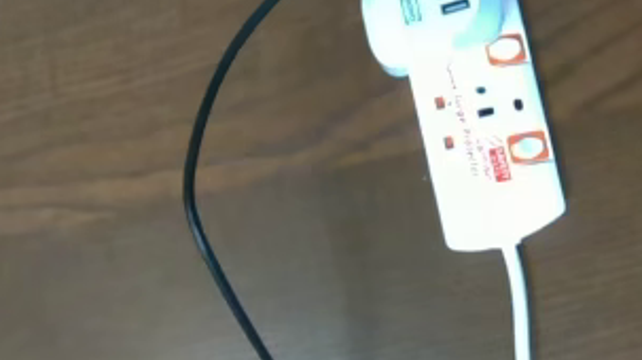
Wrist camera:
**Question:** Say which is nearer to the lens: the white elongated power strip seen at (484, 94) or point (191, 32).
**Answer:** The white elongated power strip seen at (484, 94)

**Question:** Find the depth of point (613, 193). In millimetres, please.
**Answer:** Approximately 382 millimetres

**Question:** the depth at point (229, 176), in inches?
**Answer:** Approximately 16.7 inches

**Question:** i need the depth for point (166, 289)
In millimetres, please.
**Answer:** Approximately 426 millimetres

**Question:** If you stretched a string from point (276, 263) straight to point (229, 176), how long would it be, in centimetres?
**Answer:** Approximately 6.1 centimetres

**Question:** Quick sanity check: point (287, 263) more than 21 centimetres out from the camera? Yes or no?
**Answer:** Yes

